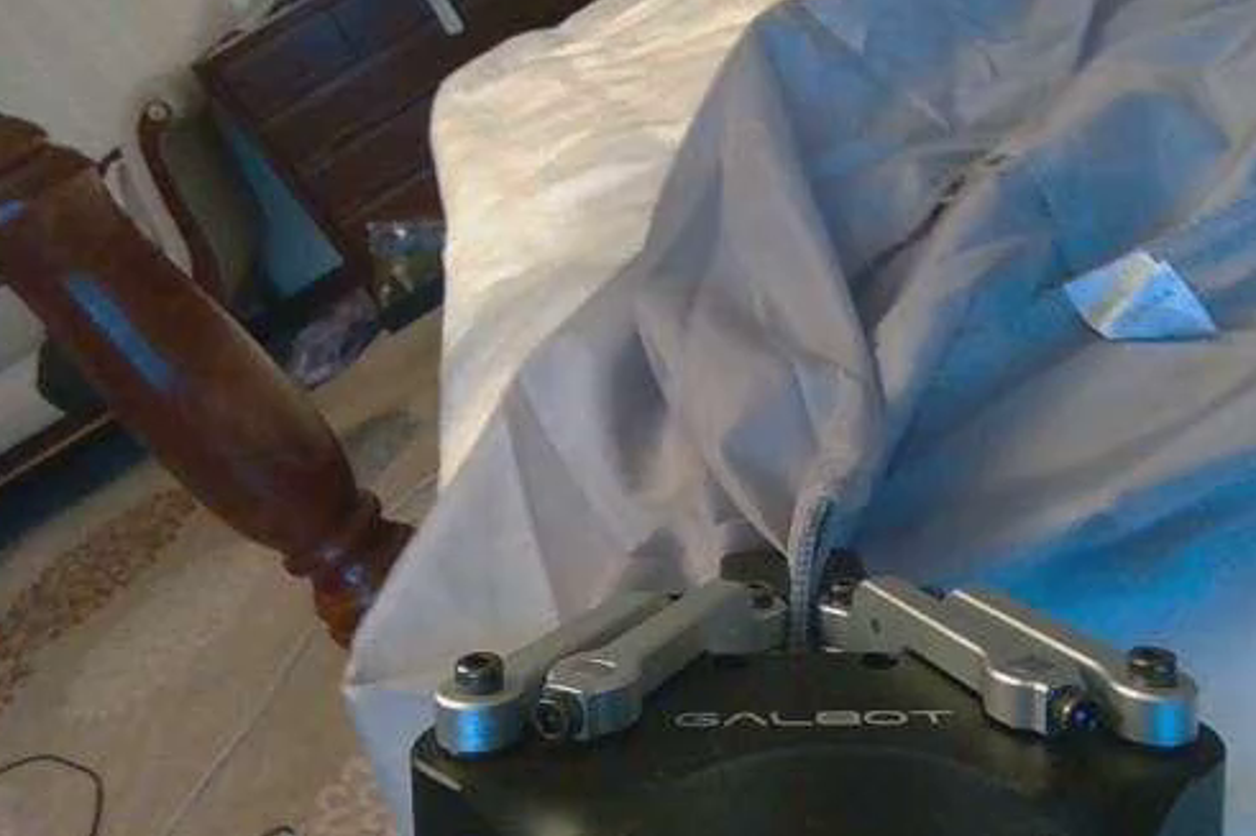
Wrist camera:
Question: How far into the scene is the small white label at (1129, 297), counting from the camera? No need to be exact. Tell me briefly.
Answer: The small white label at (1129, 297) sits 282 mm from the camera.

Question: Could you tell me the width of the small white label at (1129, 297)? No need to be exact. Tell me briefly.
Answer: Edge to edge, the small white label at (1129, 297) spans 34 mm.

